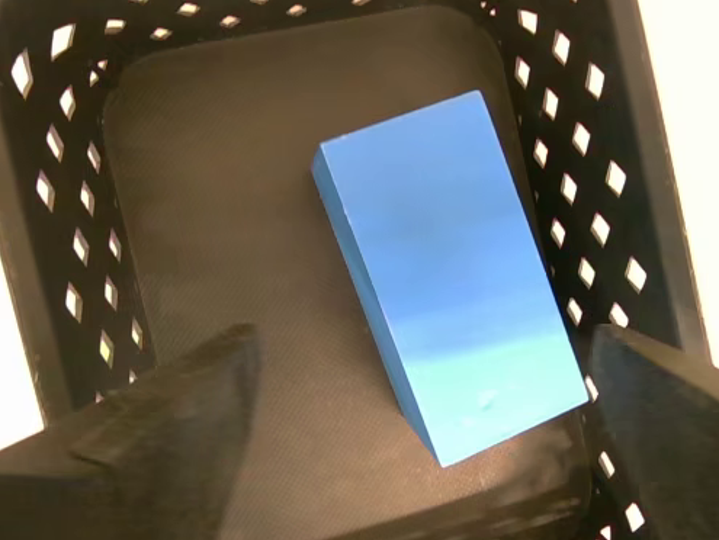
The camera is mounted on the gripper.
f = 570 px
Question: Point [333, 111] and point [71, 398]: which is further from the camera? Tell me briefly.
Answer: Between point [71, 398] and point [333, 111], the one that lies farther from the camera is point [333, 111].

Question: Checking: how far is point [708, 466] from point [71, 398]? Tell me briefly.
Answer: The straight-line distance between point [708, 466] and point [71, 398] is 108 mm.

Question: Check whether point [708, 466] lies at a greater depth than point [405, 389].
Answer: No.

Question: Compare point [712, 398] with point [523, 440]: which one is closer to the camera? Tell me briefly.
Answer: Point [712, 398] and point [523, 440] differ in depth, and the closer of them is point [712, 398].

